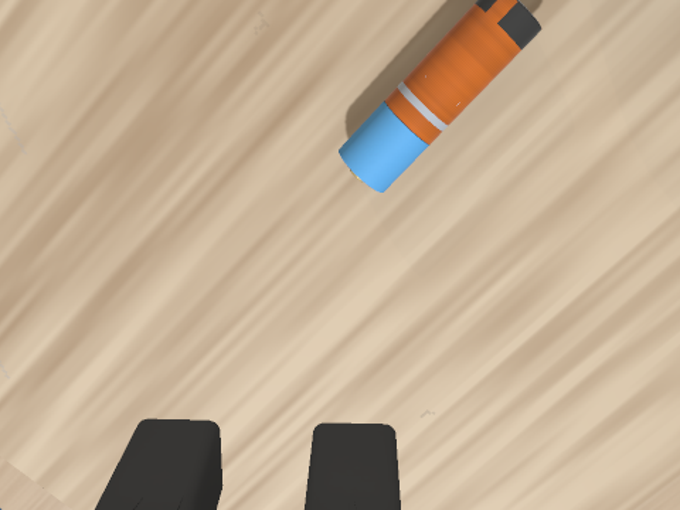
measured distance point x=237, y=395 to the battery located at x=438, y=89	98 mm
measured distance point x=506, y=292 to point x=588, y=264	21 mm
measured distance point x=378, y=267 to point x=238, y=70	58 mm
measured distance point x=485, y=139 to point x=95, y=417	128 mm
